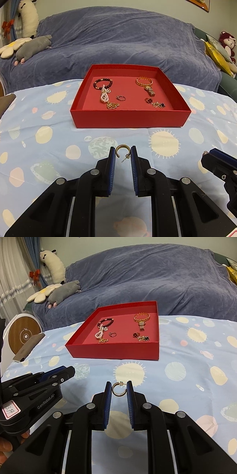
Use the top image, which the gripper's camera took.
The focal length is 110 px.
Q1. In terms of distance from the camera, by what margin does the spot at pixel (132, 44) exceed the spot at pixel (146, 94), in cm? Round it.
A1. 52

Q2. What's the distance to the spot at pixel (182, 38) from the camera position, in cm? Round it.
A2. 91

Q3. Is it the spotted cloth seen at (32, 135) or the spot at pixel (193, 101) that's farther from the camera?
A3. spot at pixel (193, 101)

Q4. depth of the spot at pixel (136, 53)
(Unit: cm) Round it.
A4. 70

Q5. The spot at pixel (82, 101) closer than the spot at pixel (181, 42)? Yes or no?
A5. yes

